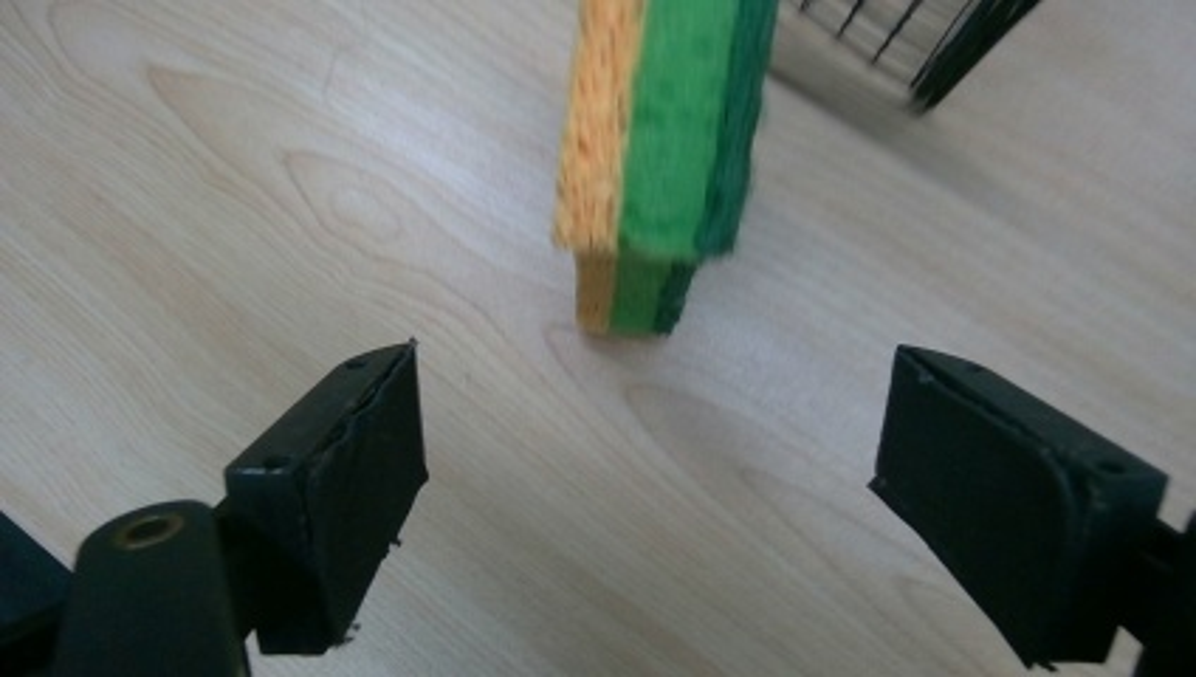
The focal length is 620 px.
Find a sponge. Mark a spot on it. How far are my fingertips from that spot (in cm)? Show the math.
Where the fingertips would meet: pixel (645, 373), depth ≈ 11.2 cm
Sponge: pixel (669, 57), depth ≈ 7.9 cm
Forward = object depth - fingertip depth = 7.9 - 11.2 = -3.3 cm
Right of the fingertips ≈ 0.1 cm
Down from the fingertips ≈ -4.3 cm
Straight-line distance = √(forward² + right² + down²) = √((-3.3)² + 0.1² + (-4.3)²) = 5.4 cm
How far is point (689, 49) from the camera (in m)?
0.079
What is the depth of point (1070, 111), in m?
0.178
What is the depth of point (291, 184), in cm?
18.8
